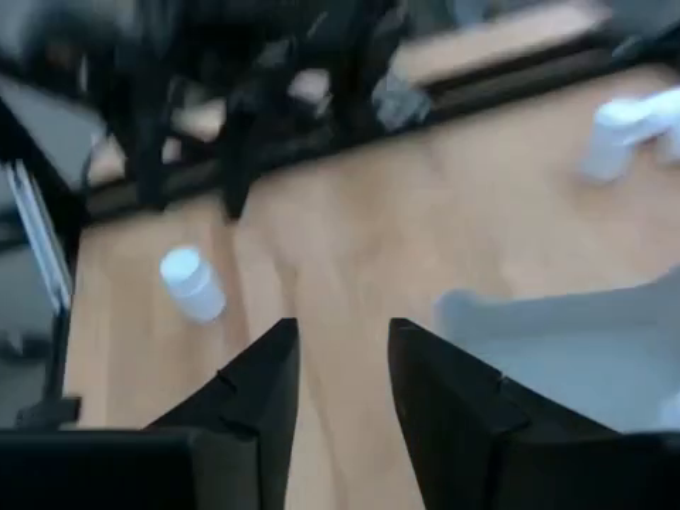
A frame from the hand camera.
[request] Guess how far pixel (162, 230) is from the lens. I need it in metres. Roughly is fine. Number only.
[reply] 0.51
[request] Estimate, in the real 3D scene, the distance from pixel (329, 411) to pixel (502, 72). I need it in metres. Roughly is fine. Number only.
[reply] 0.47
[request] What distance separates pixel (112, 208) from the camera in metres? Roughly is fine. Number only.
[reply] 0.52
